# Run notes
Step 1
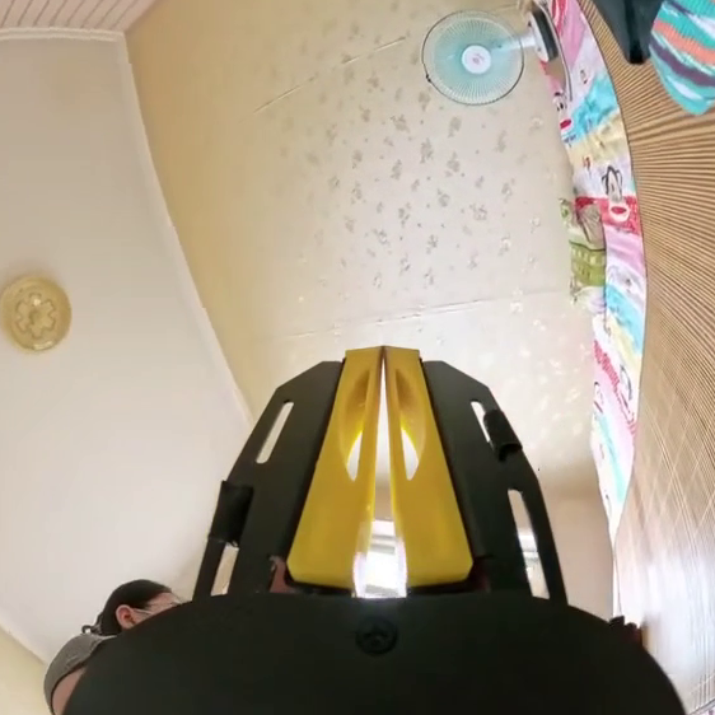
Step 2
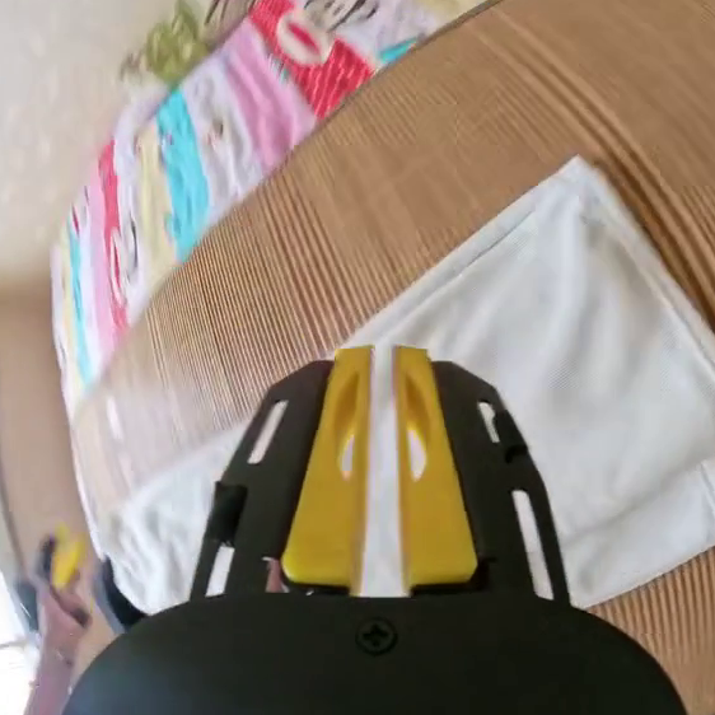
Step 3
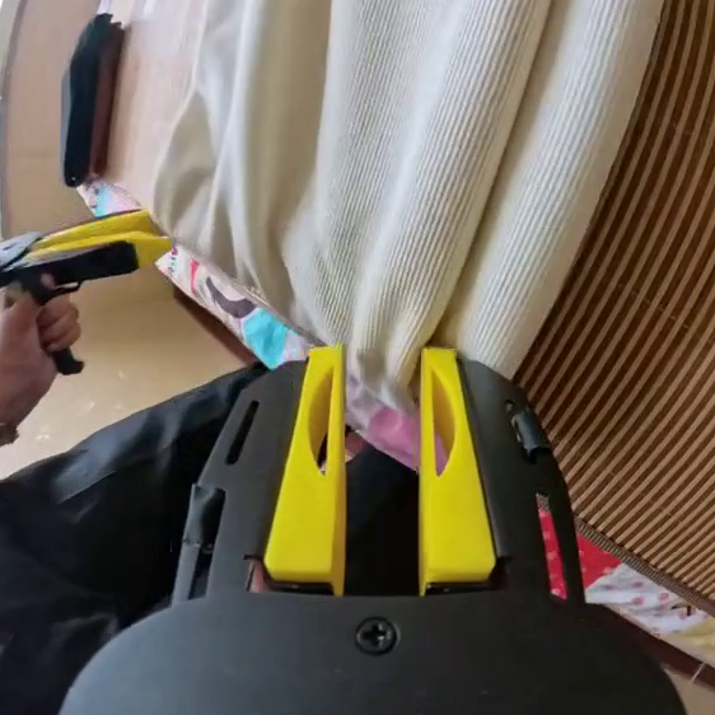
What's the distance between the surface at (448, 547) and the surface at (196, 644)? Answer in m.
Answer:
Roughly 0.05 metres
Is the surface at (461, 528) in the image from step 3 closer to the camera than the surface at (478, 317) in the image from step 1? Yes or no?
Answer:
Yes
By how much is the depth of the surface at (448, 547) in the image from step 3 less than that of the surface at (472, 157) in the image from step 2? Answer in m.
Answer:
0.22 metres
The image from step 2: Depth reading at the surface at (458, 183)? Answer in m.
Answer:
Roughly 0.29 metres
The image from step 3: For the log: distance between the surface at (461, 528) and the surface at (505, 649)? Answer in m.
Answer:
Roughly 0.03 metres
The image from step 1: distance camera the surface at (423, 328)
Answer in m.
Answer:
Roughly 1.79 metres
